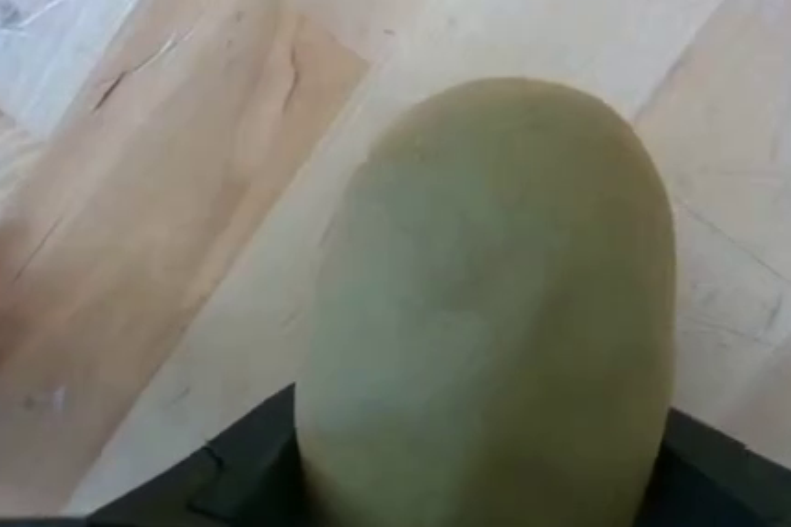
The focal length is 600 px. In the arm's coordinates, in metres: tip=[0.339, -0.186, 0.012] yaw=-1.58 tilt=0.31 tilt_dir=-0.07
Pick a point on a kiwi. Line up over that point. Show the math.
Kiwi: at (489, 332)
Spot straight below the gripper: (456, 396)
Error right in the image ≈ -0.002 m
Error up in the image ≈ 0.016 m
Image right, in the arm's axes = (cos(yaw), sin(yaw)) = (cos(-1.58), sin(-1.58)) = (-0.009, -1.000)
Image up, in the arm's axes = (-sin(yaw), cos(yaw)) = (1.000, -0.009)
Move = error right · image right + error up · image up = -0.002 · (-0.009, -1.000) + 0.016 · (1.000, -0.009) = (0.016, 0.002) m
New position = tip + move = (0.339, -0.186) + (0.016, 0.002) = (0.355, -0.184) m
Distance to move = √(0.016² + 0.002²) = 0.016 m
Lined up to begin with (within 0.02 m)? 0.016 < 0.02, so yes
